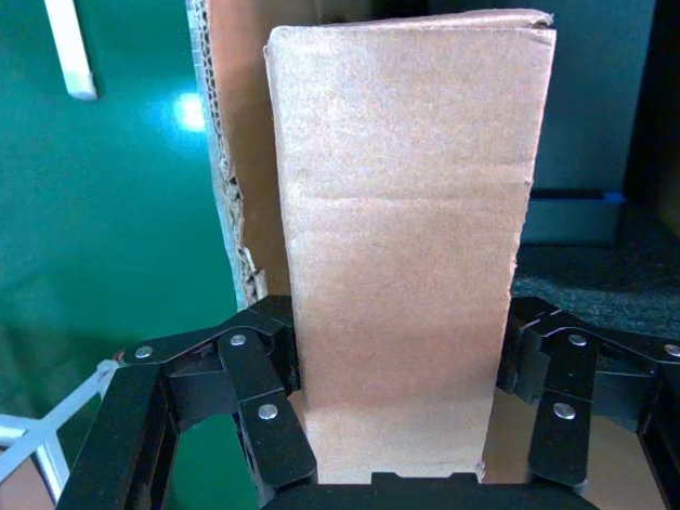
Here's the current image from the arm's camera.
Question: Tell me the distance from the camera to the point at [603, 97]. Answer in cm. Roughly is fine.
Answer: 38 cm

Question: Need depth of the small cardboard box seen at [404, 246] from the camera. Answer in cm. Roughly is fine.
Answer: 12 cm

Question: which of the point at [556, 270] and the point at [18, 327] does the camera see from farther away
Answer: the point at [18, 327]

